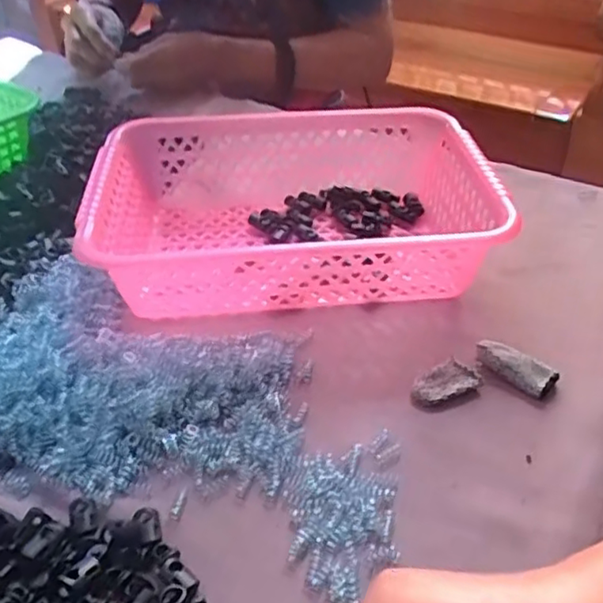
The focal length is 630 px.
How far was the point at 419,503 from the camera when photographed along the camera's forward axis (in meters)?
0.349

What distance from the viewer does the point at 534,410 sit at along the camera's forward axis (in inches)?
15.81

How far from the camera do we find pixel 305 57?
1.054 m

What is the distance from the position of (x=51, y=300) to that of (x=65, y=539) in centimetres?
18.6

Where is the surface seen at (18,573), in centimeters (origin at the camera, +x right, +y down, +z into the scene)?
(-14.0, 13.4, 31.0)

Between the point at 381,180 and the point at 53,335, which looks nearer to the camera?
the point at 53,335

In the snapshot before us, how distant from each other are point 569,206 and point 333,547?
0.413 meters

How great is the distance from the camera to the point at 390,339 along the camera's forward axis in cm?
46.0

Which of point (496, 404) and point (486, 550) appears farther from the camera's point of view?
point (496, 404)

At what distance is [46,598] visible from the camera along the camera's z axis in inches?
11.91

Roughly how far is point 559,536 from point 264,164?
40.8 cm

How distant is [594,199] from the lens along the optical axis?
23.64 inches

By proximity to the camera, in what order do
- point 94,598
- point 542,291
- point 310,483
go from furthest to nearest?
point 542,291 → point 310,483 → point 94,598

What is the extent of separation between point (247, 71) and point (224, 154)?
327 mm

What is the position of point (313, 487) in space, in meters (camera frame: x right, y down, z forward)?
(0.007, 0.104, 0.353)

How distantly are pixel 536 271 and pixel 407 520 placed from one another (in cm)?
26.5

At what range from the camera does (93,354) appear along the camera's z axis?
404 mm

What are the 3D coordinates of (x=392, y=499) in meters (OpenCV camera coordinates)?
(0.051, 0.110, 0.348)

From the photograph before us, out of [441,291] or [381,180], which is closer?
[441,291]

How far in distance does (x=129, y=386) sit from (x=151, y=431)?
1.29 inches

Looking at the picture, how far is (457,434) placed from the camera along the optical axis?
0.386m

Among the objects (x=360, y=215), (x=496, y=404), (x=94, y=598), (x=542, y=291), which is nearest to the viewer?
(x=94, y=598)

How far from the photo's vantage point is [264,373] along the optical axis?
1.357 feet
